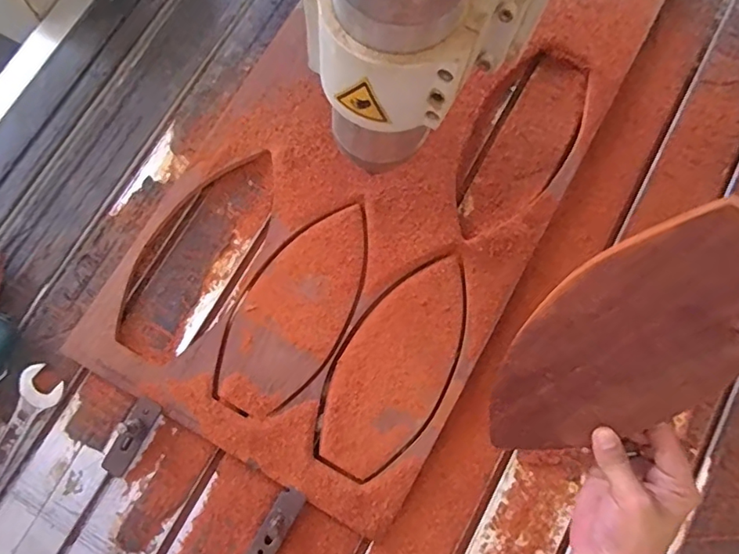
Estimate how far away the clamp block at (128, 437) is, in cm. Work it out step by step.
Endpoints: (151, 401), (110, 476)
True span ≈ 9.9 cm
Span in pixels = sqrt((151 - 110)^2 + (476 - 401)^2) = 85 px
Focal length ≈ 520 px
Depth = focal length * true span / span in pixels = 520 * 9.9 / 85 = 60.6 cm
